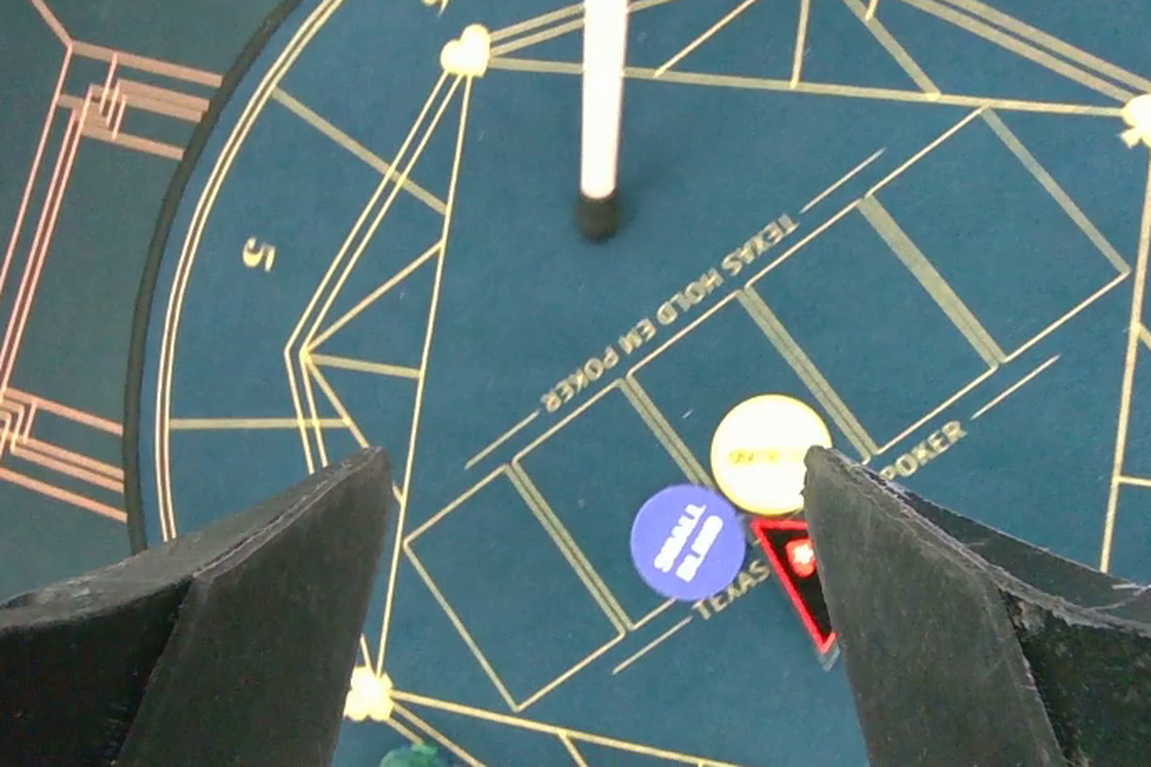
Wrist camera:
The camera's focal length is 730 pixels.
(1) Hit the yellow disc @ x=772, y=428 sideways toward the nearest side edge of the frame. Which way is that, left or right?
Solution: Right
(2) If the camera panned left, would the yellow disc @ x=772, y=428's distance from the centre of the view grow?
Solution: Yes
